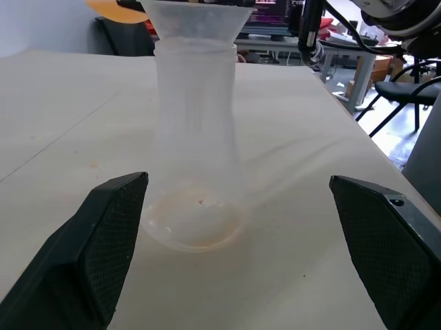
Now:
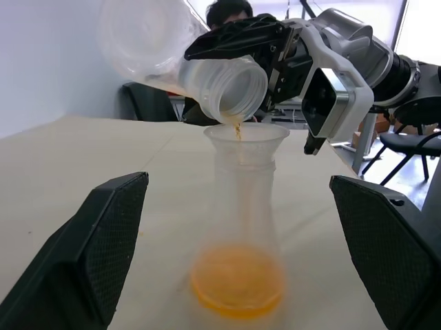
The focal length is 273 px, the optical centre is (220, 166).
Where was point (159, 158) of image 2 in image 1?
[134, 98]
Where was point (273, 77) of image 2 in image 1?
out of view
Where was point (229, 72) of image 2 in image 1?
out of view
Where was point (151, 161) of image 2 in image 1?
[125, 101]
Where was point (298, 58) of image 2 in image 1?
out of view
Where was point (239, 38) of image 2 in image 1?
out of view
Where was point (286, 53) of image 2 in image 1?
out of view
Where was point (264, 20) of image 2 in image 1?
out of view
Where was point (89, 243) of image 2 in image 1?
on the gripper
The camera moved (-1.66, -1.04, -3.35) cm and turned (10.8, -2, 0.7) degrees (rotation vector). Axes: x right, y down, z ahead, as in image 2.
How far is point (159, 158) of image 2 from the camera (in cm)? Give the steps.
Same point in image 1: (134, 98)
Lens distortion: small
Corrected for the turn = (134, 98) rotated by (-10.8, 2, -0.7) degrees = (146, 152)
Disparity in x = 146 − 159 = -13 px
Pixels from centre = 146 − 220 = -74 px
Depth = (focal length × move right − pixels from centre × move ahead) ÷ disparity = (273 × (-1.66) − (-74) × (-3.35)) ÷ (-13) = (-453.18 − 247.9) ÷ (-13) = -701.08 ÷ (-13) = 53.9 cm
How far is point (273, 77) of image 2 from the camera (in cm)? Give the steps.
Same point in image 1: out of view, so can't triangulate
Depth ≈ 19.3 cm
